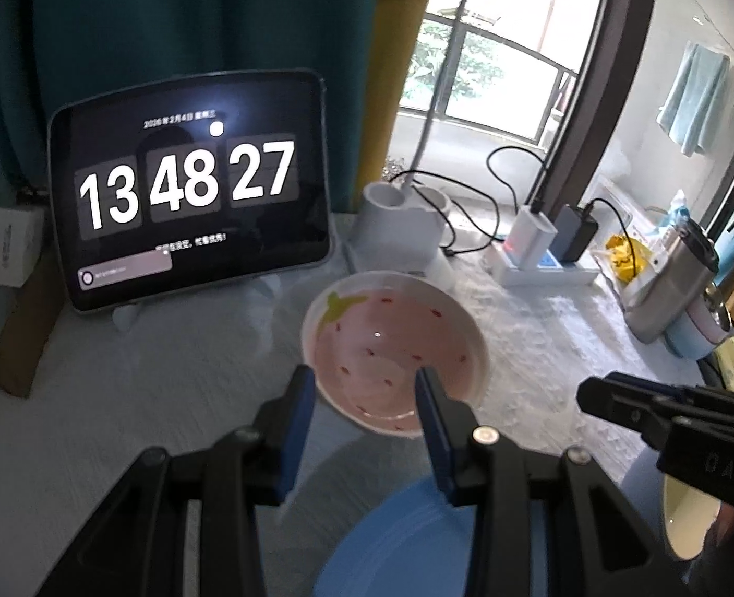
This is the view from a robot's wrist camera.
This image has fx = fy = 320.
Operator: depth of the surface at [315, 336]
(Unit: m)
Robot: 0.196m
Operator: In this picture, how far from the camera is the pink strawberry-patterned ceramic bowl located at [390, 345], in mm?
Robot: 246mm
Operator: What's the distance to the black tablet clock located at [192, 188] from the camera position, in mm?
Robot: 214mm
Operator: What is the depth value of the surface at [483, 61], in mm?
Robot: 1408mm
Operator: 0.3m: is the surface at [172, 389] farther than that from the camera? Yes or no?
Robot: no
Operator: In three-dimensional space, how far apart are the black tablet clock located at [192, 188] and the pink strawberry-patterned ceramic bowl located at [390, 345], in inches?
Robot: 7.9in
